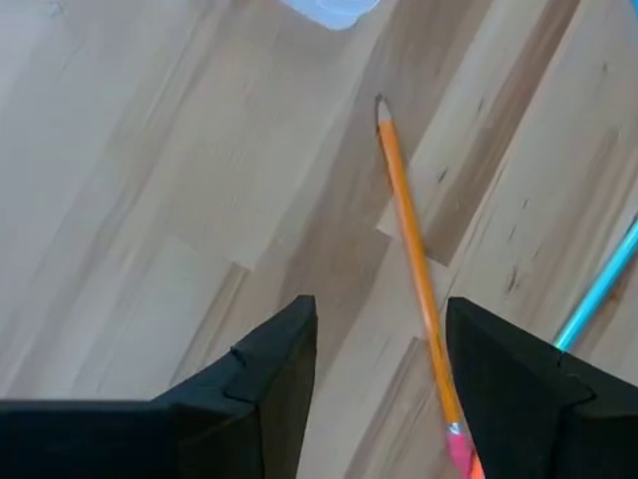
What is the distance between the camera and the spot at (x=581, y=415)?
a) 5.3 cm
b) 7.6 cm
a) 5.3 cm
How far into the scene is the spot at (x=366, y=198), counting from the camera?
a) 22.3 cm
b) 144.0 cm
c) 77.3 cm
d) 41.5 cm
a) 22.3 cm
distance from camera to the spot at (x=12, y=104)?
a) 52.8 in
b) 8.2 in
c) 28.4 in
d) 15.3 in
b) 8.2 in
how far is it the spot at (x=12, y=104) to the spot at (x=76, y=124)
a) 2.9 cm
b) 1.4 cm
a) 2.9 cm
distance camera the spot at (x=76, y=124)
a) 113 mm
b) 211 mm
b) 211 mm
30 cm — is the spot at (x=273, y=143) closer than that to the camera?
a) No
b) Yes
b) Yes
